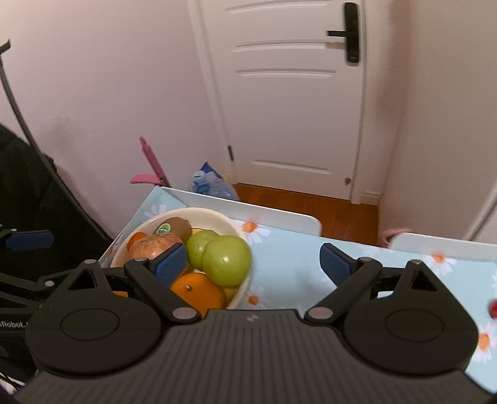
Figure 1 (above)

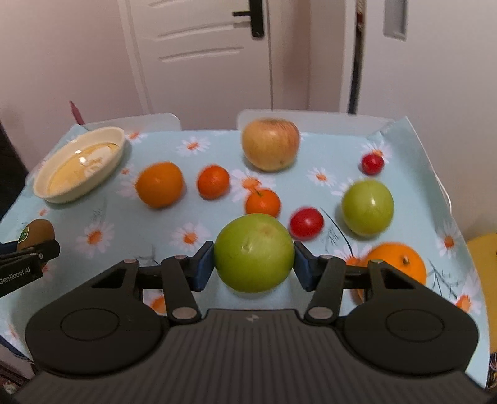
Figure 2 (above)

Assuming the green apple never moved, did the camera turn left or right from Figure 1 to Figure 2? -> Left.
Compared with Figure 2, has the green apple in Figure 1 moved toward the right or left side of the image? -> Left.
